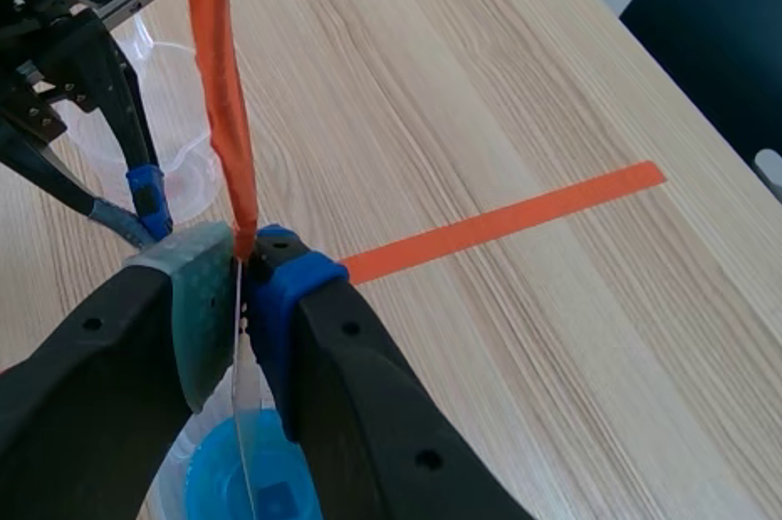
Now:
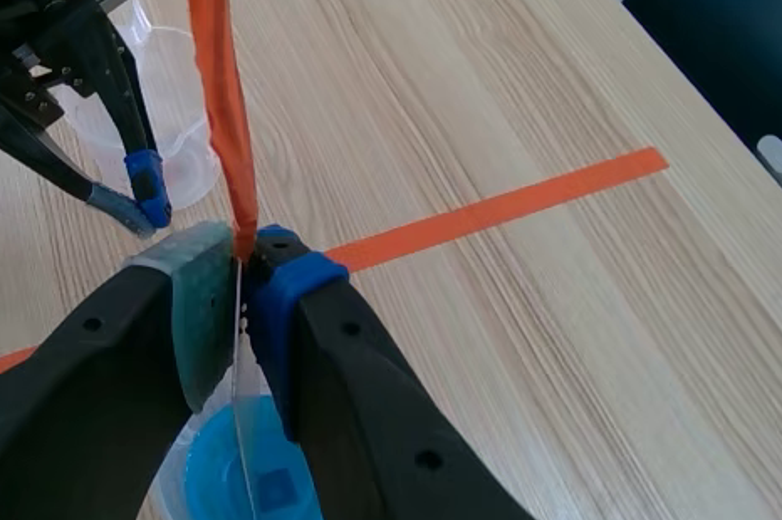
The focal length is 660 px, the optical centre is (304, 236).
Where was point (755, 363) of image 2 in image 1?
[755, 376]
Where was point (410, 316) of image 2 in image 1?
[410, 329]
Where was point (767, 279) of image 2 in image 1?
[765, 292]
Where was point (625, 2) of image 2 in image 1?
[622, 18]
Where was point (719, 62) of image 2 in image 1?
[715, 78]
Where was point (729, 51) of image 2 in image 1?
[725, 66]
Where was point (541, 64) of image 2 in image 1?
[539, 79]
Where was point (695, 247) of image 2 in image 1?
[693, 261]
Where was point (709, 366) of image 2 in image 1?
[708, 380]
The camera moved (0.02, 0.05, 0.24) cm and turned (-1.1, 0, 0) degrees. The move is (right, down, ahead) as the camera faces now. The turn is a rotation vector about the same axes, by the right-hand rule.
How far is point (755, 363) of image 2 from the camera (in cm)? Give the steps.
Match in image 1: (755, 376)
Lens distortion: too large to triangulate
Depth by eye ≈ 38.3 cm
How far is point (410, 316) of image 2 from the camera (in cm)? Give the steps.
Match in image 1: (410, 329)
Lens distortion: small
Corrected for the turn = (410, 329) rotated by (1.1, 0, 0) degrees = (410, 316)
Parallax in x = 410 − 410 = 0 px, too small to triangulate
Depth by eye ≈ 40.0 cm
